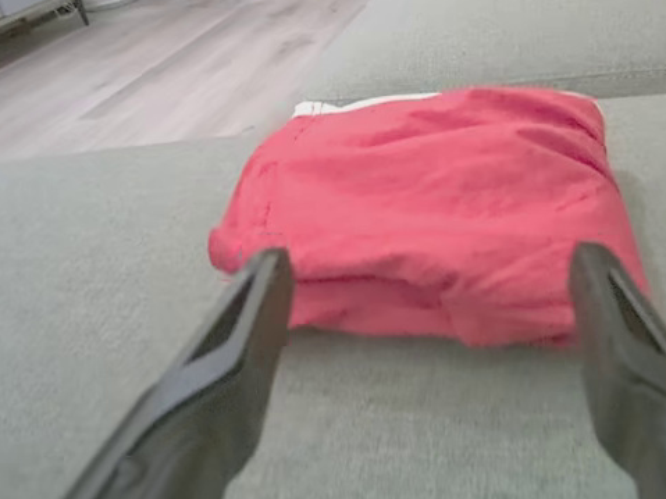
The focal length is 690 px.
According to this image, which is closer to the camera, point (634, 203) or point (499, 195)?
point (499, 195)

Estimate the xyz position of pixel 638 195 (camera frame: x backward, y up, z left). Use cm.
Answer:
(-30.0, 2.5, -14.1)

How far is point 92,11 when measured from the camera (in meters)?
3.35

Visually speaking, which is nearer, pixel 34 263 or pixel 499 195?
pixel 499 195

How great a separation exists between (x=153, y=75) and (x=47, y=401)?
6.688 ft

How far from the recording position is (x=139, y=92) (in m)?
2.05

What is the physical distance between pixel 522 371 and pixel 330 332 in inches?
3.00

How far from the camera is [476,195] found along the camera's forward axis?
25.1cm

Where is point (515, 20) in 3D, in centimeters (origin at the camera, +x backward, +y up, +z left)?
(-66.1, 23.1, -18.2)

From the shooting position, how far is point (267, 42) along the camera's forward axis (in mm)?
2238

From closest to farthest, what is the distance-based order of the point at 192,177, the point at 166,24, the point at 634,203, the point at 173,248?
the point at 634,203
the point at 173,248
the point at 192,177
the point at 166,24

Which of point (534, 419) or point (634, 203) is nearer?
point (534, 419)

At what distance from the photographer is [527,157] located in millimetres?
254

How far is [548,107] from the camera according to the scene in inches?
11.34

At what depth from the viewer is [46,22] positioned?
3313 millimetres

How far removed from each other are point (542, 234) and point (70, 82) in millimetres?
2311

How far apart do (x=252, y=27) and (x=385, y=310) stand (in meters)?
2.38

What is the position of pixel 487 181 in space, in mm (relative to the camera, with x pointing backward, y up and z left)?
(-253, 26, -58)

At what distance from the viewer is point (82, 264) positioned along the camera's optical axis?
1.191 ft

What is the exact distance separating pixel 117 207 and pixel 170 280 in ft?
0.36

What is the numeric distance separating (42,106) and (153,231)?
1.95 m

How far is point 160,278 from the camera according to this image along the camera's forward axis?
33.4 cm

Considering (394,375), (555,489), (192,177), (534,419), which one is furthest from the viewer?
(192,177)
